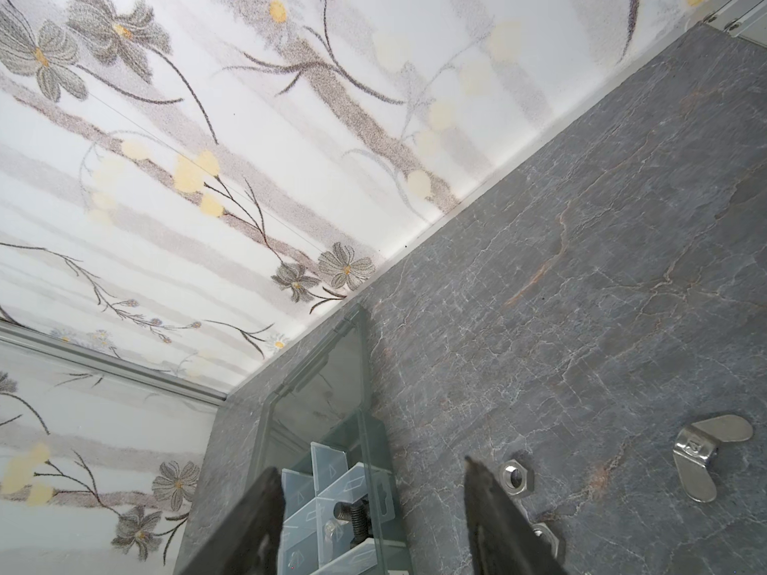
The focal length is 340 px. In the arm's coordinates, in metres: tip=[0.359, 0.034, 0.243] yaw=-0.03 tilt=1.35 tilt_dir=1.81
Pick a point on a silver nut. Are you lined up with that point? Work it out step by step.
Silver nut: at (515, 474)
Where the gripper would land if lowered straight down: (656, 565)
Error right in the image: about -0.071 m
Error up in the image: about 0.064 m
Image right, in the arm's axes = (cos(yaw), sin(yaw)) = (cos(-0.03), sin(-0.03)) = (1.000, -0.030)
Image up, in the arm's axes = (-sin(yaw), cos(yaw)) = (0.030, 1.000)
Move = error right * image right + error up * image up = -0.071 * (1.000, -0.030) + 0.064 * (0.030, 1.000) = (-0.069, 0.066) m
New position = tip + move = (0.359, 0.034) + (-0.069, 0.066) = (0.290, 0.100) m
Distance to move = sqrt((-0.069)^2 + 0.066^2) = 0.095 m
Lined up (within 0.02 m)? 0.095 >= 0.02, so no
